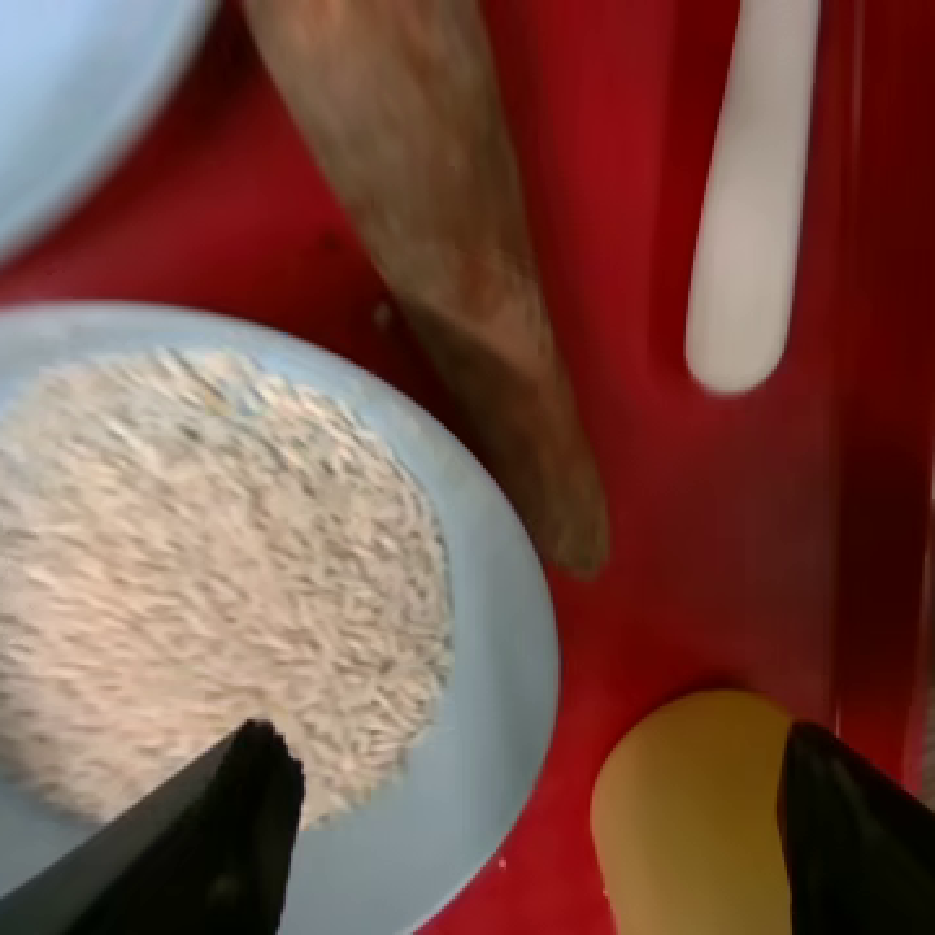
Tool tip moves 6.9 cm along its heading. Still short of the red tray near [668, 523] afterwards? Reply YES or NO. YES
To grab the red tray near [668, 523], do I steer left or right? right
